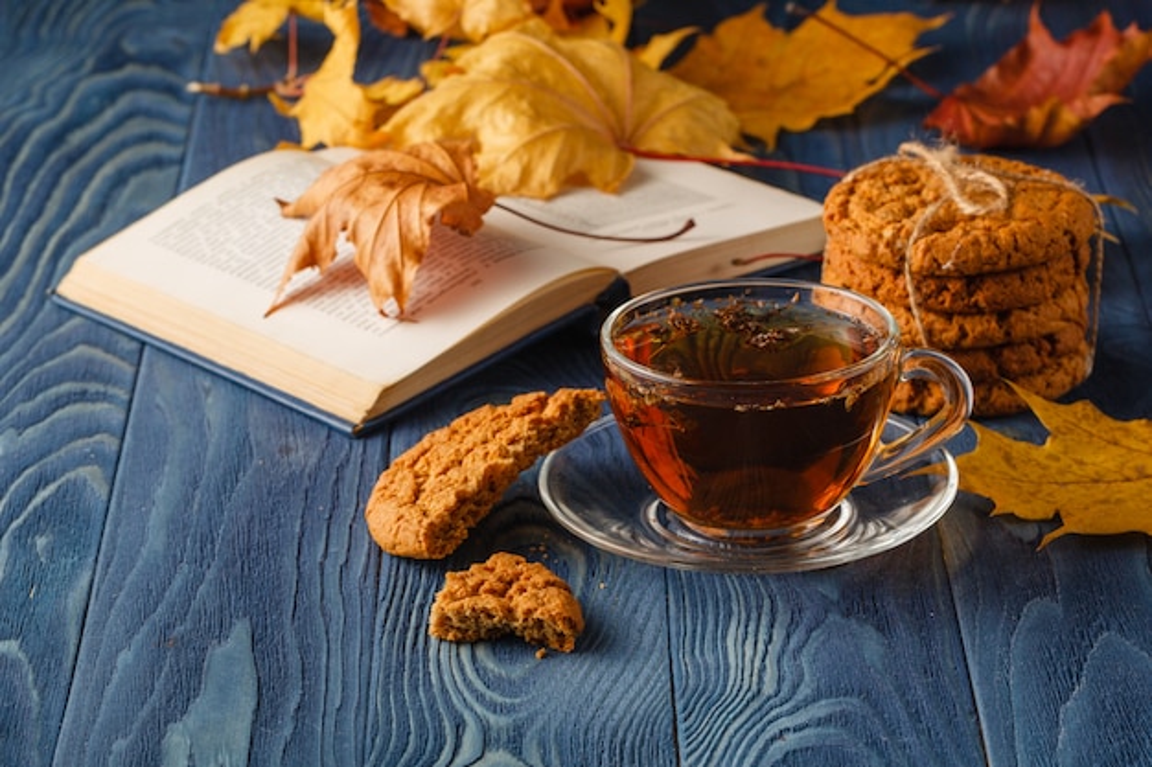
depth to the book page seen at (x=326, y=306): 34.7 inches
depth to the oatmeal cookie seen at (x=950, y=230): 31.5 inches
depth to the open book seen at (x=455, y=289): 34.7 inches
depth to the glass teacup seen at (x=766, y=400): 28.0 inches
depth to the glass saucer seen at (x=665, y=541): 29.2 inches
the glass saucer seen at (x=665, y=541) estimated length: 4.8 inches
